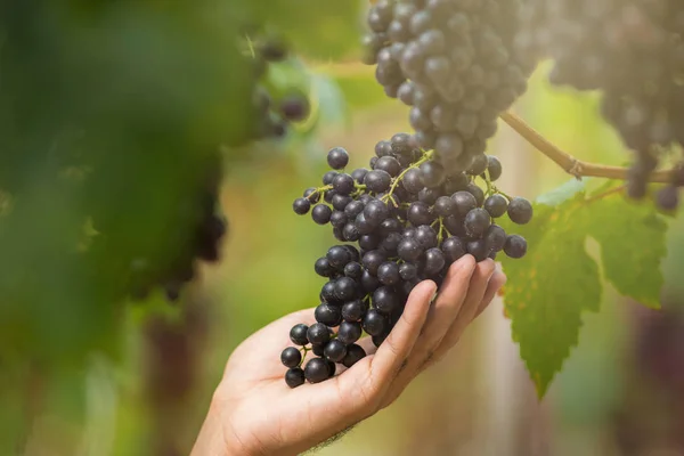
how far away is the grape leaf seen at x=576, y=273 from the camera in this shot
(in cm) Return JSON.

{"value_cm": 65.6}

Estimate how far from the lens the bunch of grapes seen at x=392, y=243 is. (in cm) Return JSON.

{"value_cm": 56.4}

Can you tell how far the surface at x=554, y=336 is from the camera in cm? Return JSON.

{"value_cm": 65.8}

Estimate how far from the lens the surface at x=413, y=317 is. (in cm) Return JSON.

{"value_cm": 54.8}

